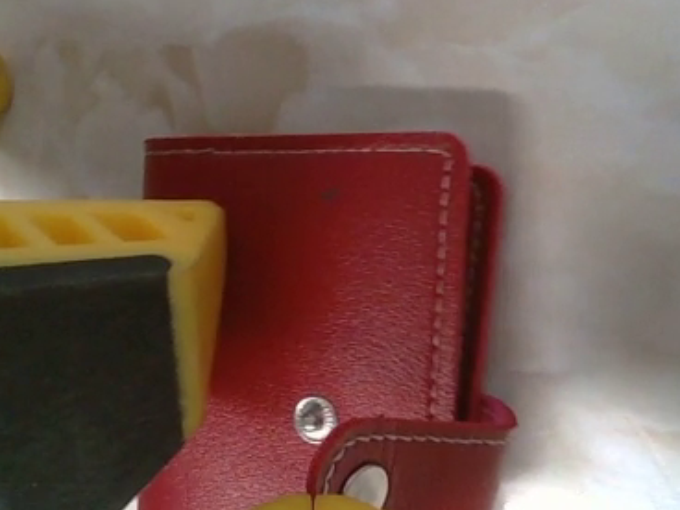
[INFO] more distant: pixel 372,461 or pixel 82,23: Pixel 82,23.
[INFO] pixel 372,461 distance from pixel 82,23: 132 millimetres.
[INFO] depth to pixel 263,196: 135 millimetres.
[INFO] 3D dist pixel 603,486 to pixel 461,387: 30 millimetres.
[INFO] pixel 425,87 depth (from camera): 136 millimetres.
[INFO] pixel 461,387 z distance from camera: 126 millimetres.
